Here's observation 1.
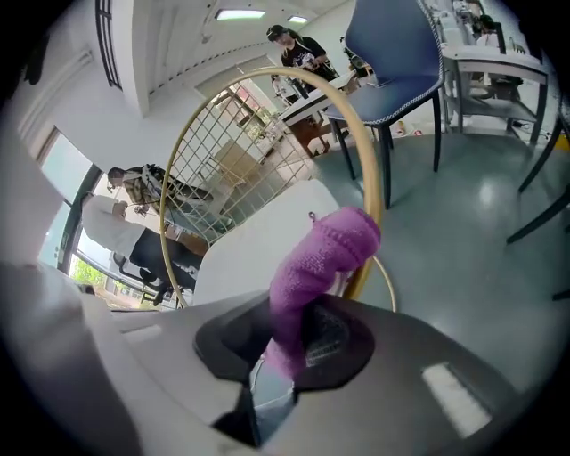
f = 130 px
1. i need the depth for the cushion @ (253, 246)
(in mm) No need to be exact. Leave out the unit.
282
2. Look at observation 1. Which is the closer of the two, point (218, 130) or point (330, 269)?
point (330, 269)
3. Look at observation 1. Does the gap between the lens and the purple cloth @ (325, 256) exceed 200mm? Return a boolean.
false
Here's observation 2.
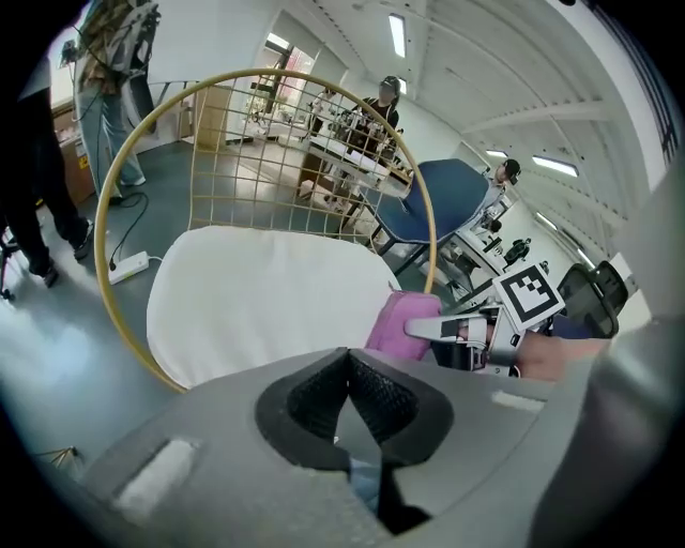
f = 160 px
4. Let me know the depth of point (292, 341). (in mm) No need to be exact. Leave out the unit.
204
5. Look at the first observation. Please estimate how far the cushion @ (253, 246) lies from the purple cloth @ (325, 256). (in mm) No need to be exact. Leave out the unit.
233
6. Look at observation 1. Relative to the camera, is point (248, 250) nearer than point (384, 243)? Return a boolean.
true
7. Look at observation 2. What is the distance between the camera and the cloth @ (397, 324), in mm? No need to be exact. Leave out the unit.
225
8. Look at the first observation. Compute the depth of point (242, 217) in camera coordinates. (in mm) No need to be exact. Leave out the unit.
1533
